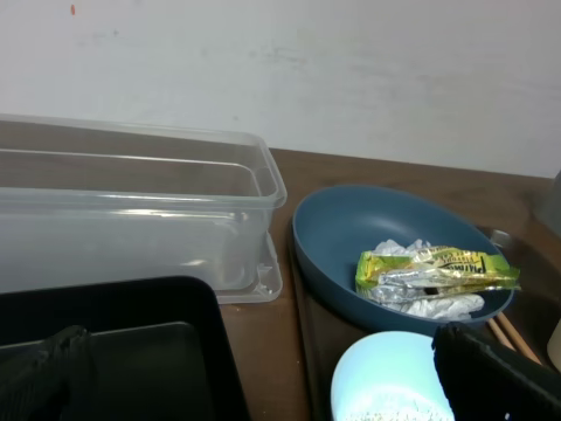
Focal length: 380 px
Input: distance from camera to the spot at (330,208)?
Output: 16 inches.
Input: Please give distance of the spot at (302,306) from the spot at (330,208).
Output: 5 inches.
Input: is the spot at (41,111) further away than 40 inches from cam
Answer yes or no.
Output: No.
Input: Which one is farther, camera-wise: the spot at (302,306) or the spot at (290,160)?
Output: The spot at (290,160).
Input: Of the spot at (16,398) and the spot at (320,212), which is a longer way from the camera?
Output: The spot at (320,212).
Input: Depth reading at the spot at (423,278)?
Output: 13 inches.
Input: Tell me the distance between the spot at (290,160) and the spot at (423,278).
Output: 12 inches.
